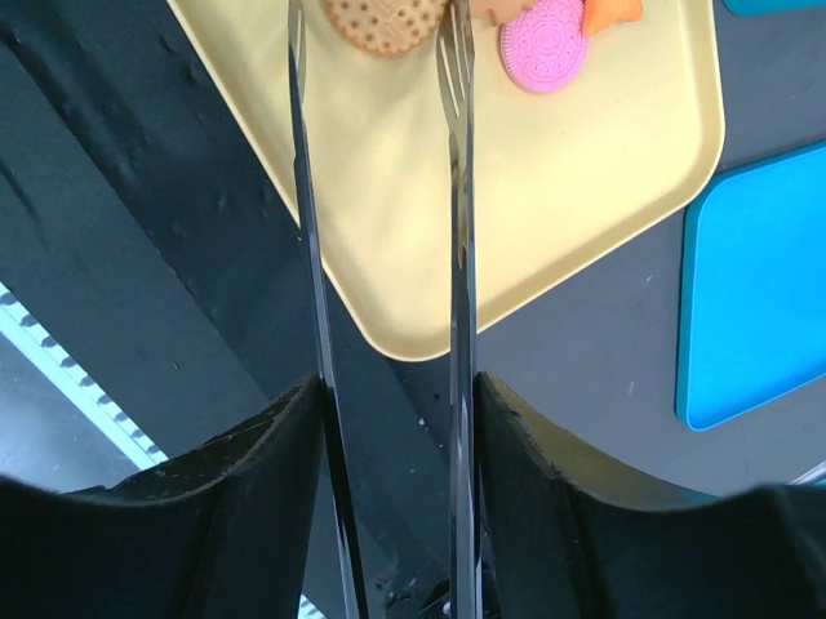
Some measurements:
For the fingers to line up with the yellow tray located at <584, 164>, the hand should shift 92 millimetres to the right.
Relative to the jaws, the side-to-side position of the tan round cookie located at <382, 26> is 7 millimetres to the left.
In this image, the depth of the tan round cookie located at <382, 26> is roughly 189 millimetres.
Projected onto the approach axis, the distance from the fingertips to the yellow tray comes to 145 millimetres.
